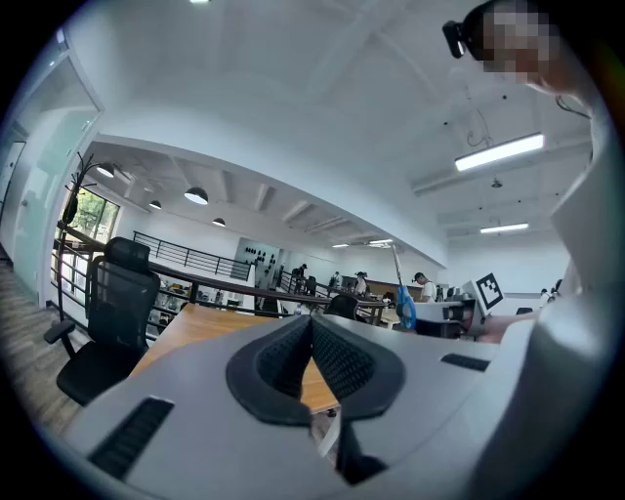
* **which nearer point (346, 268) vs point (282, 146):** point (282, 146)
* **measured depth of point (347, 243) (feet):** 21.9
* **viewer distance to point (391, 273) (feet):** 18.7
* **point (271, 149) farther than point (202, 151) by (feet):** 1.3
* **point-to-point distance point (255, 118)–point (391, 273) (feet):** 21.4
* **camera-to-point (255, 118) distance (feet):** 4.9
